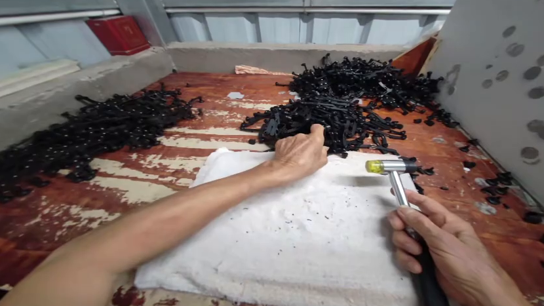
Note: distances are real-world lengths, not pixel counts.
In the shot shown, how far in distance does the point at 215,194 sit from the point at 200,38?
36.25 inches

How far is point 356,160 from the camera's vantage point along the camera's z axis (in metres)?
0.35

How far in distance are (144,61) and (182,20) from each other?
0.968 feet

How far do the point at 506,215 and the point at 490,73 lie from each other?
0.35 m

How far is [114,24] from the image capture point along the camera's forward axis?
60.3 cm

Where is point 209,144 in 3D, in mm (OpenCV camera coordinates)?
(-130, -26, 447)

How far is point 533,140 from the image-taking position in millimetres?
287

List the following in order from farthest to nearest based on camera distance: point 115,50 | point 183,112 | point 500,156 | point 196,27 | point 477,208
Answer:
point 196,27 → point 115,50 → point 183,112 → point 500,156 → point 477,208

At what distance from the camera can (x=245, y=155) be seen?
38.4 centimetres

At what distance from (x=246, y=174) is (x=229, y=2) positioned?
84.0 centimetres

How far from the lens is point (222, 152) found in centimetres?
40.3

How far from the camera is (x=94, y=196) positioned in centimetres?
37.0

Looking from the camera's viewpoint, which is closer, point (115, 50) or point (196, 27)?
point (115, 50)

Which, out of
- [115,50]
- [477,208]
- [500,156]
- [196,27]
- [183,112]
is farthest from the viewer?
[196,27]

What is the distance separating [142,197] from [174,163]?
89mm

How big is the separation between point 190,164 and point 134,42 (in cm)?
67.2

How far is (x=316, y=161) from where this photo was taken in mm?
285

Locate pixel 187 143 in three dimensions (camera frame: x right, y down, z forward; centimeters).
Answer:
(-18.0, -3.0, 45.9)

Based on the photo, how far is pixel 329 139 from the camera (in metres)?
0.36

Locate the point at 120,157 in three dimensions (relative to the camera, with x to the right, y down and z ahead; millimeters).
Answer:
(-301, 9, 440)

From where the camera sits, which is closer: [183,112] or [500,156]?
[500,156]

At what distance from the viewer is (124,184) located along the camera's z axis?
0.39m

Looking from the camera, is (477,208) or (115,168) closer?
(477,208)
